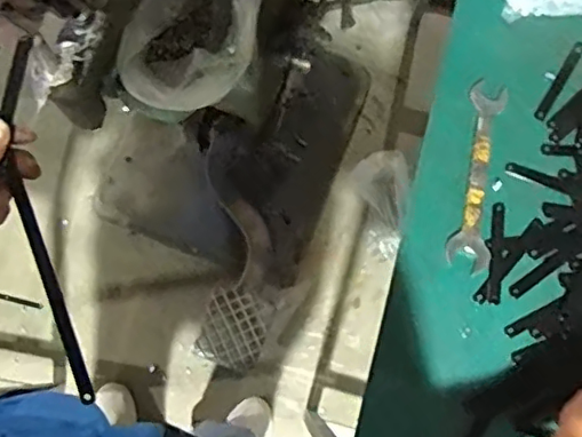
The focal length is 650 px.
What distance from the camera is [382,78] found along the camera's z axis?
1632 millimetres

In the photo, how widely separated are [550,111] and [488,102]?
6.6 cm

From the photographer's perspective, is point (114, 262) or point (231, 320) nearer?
point (231, 320)

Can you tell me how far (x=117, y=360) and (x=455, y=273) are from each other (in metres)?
1.01

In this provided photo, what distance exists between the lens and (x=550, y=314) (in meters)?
0.65

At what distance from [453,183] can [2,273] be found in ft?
4.02

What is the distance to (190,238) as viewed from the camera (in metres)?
1.48

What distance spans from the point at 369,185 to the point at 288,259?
0.25 m

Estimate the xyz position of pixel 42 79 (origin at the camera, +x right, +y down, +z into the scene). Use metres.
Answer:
(-0.205, -0.115, 0.526)

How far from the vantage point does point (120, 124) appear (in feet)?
5.01

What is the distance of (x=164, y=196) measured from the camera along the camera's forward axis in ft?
4.80

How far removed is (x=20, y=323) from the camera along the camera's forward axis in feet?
5.03

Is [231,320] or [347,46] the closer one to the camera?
[231,320]

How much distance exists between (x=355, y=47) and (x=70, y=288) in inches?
35.80

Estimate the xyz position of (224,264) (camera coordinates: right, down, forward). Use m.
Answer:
(-0.150, 0.105, 1.466)

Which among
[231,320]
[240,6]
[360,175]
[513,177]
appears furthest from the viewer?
[360,175]

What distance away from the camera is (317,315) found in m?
1.49

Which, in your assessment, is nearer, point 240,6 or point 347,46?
point 240,6

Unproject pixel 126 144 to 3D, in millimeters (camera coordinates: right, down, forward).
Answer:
(-371, -166, 1446)

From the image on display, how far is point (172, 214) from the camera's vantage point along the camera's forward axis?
1473 mm

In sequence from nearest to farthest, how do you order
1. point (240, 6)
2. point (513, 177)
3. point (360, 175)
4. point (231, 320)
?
point (240, 6) < point (513, 177) < point (231, 320) < point (360, 175)

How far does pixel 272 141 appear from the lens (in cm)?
134.8

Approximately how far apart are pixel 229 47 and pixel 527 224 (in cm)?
35.0
